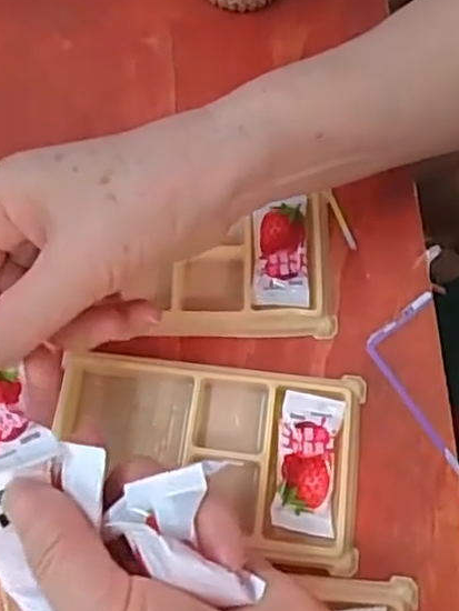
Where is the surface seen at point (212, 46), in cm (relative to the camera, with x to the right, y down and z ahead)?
(-1.0, -15.0, 40.1)

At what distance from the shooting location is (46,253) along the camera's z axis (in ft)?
0.841

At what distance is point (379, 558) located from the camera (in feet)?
1.059

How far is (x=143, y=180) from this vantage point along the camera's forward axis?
9.78 inches

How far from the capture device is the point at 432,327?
1.138 feet

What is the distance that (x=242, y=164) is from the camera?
261 mm

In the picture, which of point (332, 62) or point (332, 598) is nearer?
point (332, 62)

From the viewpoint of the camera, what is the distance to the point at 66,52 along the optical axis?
1.326 ft

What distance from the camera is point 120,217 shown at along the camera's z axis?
0.248 metres

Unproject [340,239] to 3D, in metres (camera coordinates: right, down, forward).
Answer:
(0.056, -0.034, 0.360)

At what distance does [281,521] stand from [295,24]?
10.58 inches

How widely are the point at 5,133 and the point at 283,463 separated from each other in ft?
0.757

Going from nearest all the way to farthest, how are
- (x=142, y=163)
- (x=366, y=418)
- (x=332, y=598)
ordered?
(x=142, y=163), (x=332, y=598), (x=366, y=418)

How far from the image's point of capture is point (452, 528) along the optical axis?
0.324 metres

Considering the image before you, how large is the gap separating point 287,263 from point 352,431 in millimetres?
82

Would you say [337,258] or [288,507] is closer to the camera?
[288,507]

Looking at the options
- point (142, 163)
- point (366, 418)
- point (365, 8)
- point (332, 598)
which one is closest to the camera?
point (142, 163)

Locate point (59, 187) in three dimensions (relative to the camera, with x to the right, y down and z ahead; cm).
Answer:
(-6.0, -4.3, 25.6)

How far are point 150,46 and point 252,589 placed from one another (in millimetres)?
284

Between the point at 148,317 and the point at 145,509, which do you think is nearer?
the point at 145,509

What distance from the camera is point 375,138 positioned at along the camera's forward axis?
0.290 m

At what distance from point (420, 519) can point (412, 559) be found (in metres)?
0.016

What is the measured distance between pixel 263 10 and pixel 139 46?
0.076 metres
